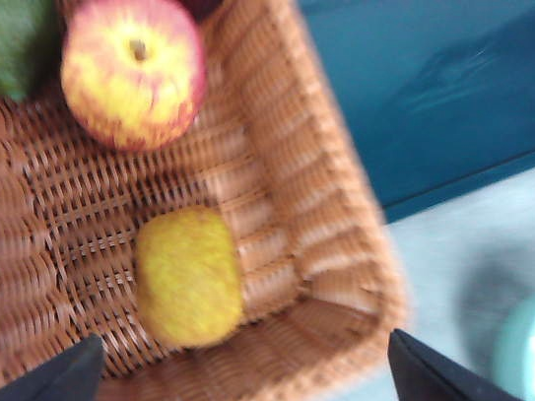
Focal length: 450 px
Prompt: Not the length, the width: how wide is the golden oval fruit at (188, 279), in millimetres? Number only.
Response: 50

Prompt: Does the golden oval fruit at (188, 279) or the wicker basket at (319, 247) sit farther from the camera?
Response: wicker basket

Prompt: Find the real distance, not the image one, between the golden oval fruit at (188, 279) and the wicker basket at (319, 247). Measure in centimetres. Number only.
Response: 8.0

